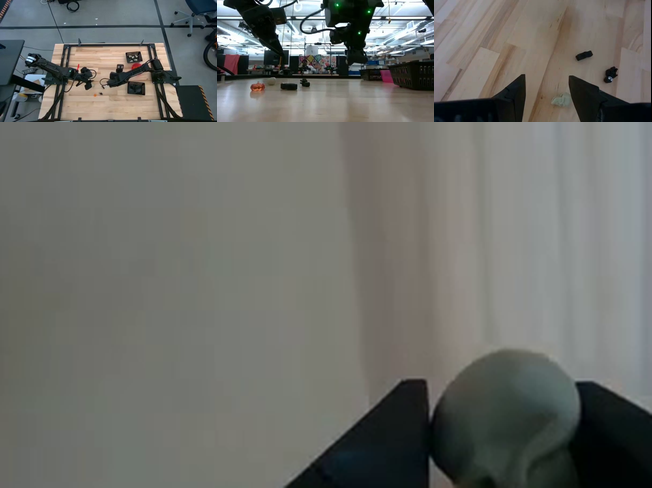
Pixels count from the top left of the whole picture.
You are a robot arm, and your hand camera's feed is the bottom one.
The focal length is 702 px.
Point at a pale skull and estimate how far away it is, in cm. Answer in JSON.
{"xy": [507, 431], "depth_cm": 9.4}
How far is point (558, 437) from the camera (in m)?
0.094
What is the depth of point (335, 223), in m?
0.176
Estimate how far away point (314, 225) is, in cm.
17.2
